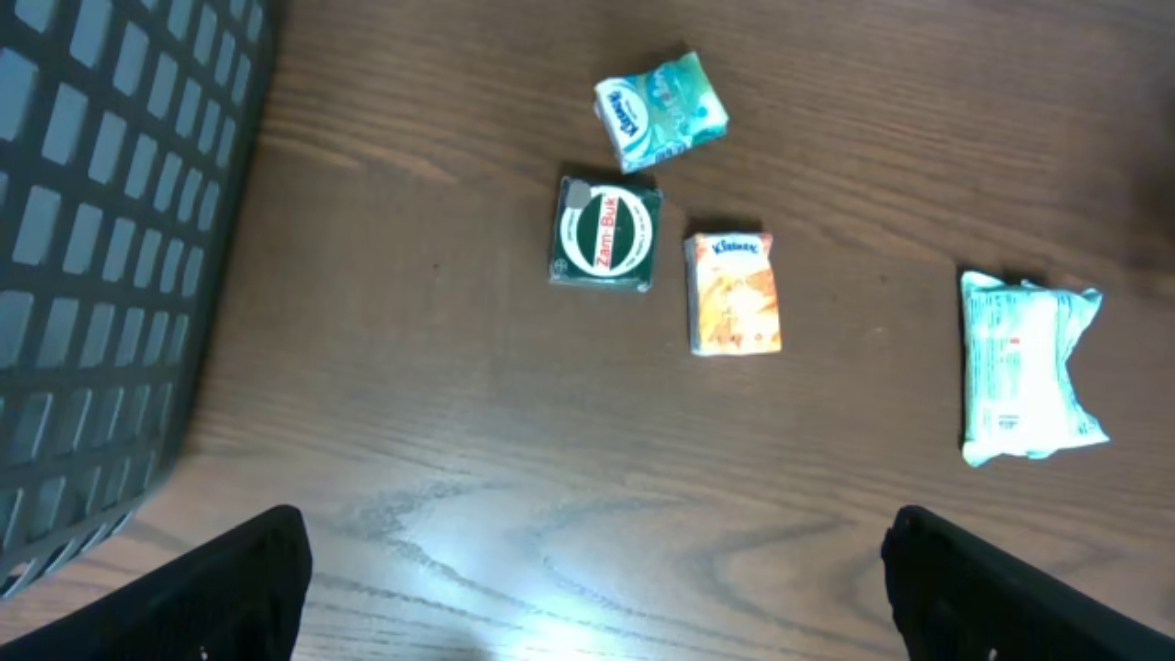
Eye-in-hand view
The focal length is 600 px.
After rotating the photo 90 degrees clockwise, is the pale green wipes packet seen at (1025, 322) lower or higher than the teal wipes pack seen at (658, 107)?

lower

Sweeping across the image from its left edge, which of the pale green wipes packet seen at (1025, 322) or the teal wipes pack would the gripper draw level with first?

the teal wipes pack

